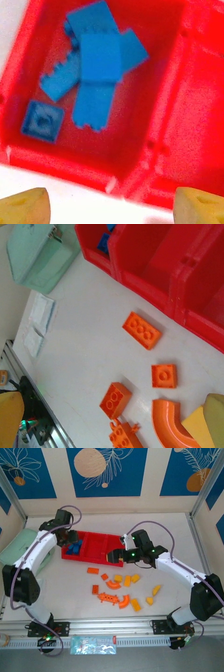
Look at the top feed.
How much more must the gripper move forward for its fingers to be level with the tray at pixel 18,80?
Options: 173 millimetres | 109 millimetres
109 millimetres

Homework: in the wrist camera image, how far above or below the gripper axis is the tray at pixel 18,80?
up by 7 millimetres

How far do the fingertips need to slide left or right to match up with the tray at pixel 18,80?
Options: right by 68 millimetres | left by 68 millimetres
left by 68 millimetres

